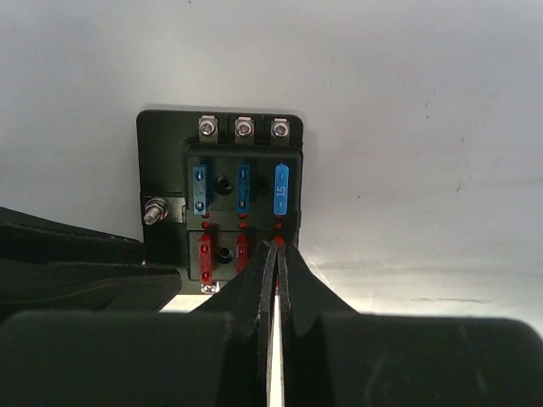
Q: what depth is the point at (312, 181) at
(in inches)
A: Approx. 6.6 in.
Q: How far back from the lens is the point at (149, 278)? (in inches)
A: Approx. 5.6 in.
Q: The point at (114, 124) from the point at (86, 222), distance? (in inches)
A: Approx. 1.8 in.
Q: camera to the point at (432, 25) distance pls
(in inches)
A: Approx. 5.9 in.
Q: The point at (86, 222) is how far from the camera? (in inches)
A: Approx. 6.7 in.
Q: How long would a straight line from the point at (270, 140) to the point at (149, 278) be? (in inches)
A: Approx. 2.9 in.
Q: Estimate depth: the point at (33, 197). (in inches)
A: Approx. 6.5 in.
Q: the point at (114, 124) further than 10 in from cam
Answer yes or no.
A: No.
